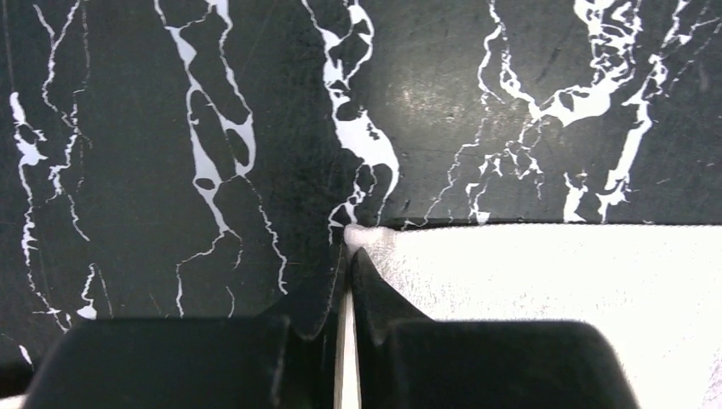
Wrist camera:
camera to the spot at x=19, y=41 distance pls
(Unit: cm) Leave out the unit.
12.7
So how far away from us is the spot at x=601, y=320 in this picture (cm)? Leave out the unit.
16.1
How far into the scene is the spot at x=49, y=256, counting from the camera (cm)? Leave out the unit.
15.1
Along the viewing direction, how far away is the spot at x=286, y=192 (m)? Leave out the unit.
0.143
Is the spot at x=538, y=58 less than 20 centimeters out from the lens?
yes
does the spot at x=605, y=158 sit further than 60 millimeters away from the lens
yes
